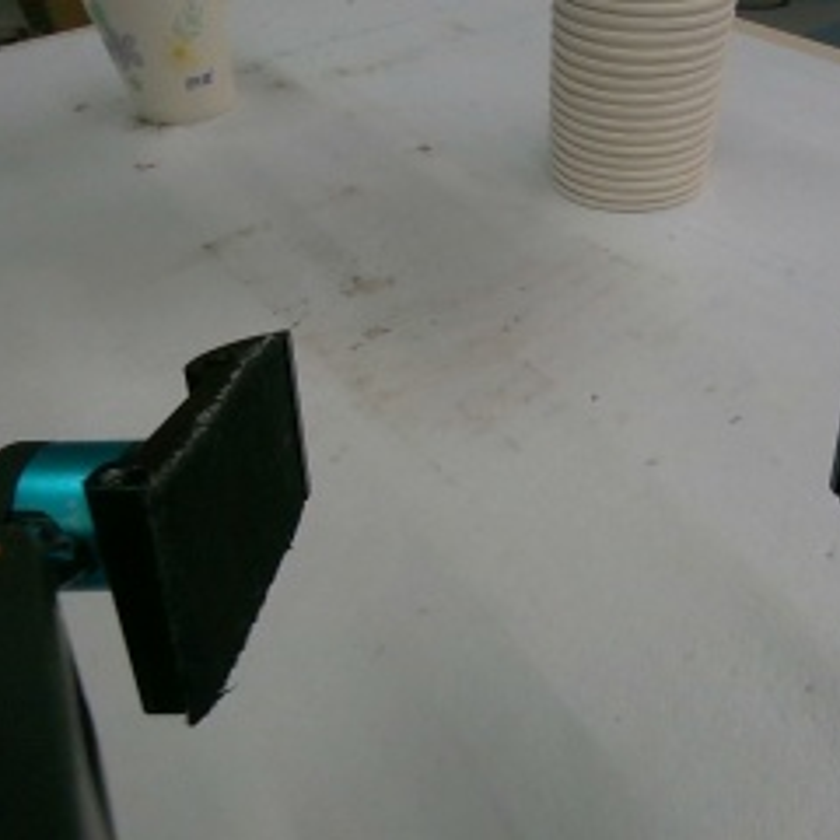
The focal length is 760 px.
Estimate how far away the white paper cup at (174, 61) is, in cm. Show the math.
Physical size ≈ 5.6 cm
Edge pixels: (113, 61), (229, 61)
Size in pixels = 229 - 113 = 116 px
Depth = focal length · physical size / size in pixels = 760 · 5.6 / 116 = 36.7 cm
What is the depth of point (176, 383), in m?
0.255
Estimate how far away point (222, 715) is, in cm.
17.4
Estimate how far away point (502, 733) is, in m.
0.170
